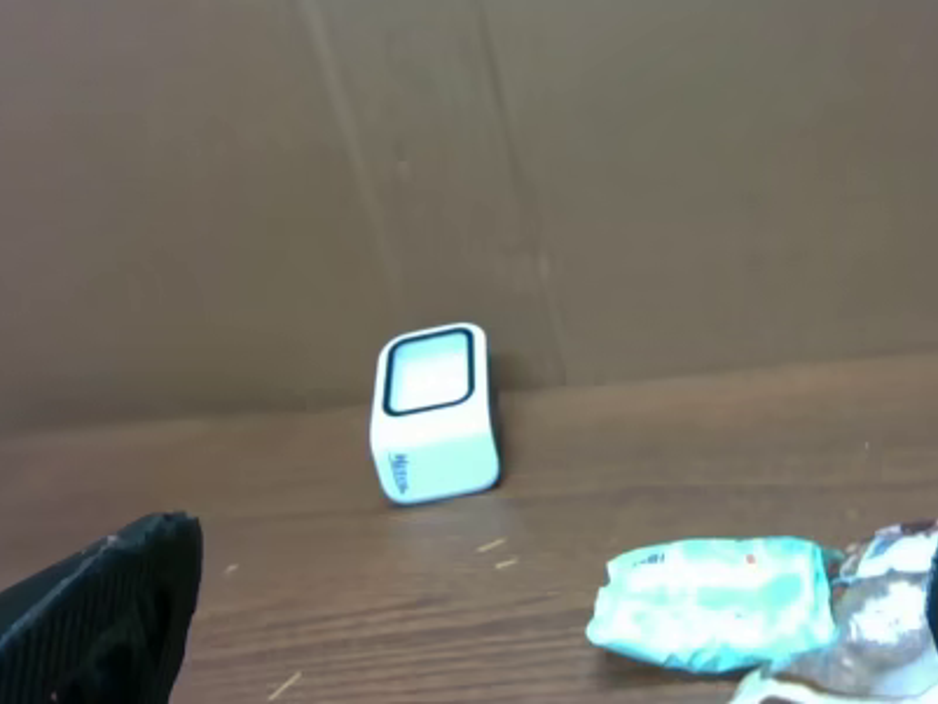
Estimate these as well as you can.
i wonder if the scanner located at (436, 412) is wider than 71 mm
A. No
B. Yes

B

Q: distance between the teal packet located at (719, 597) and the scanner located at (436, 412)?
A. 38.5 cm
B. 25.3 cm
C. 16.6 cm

B

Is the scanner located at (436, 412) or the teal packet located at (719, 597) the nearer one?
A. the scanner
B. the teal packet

B

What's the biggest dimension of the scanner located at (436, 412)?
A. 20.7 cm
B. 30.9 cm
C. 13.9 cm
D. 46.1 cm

C

